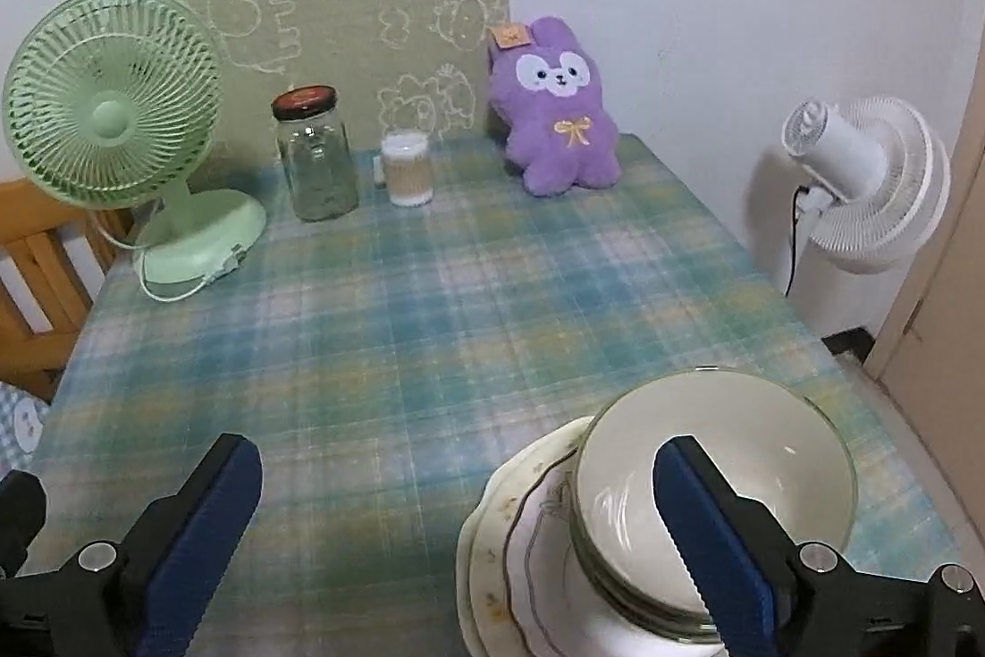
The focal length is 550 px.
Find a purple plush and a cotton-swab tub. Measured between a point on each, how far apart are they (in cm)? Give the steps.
Purple plush: pixel (559, 110), depth ≈ 58.1 cm
Cotton-swab tub: pixel (408, 168), depth ≈ 58.4 cm
Difference in the image plane ≈ 17.8 cm
Depth difference = 58.4 − 58.1 = 0.3 cm
Straight-line distance = √(difference in the image plane² + depth difference²) = √(17.8² + 0.3²) = 17.8 cm
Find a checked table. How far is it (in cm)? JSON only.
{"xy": [425, 360], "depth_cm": 43.6}
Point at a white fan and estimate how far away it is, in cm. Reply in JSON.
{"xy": [862, 181], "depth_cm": 61.9}
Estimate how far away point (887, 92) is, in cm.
75.7
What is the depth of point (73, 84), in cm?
35.2
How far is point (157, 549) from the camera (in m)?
0.07
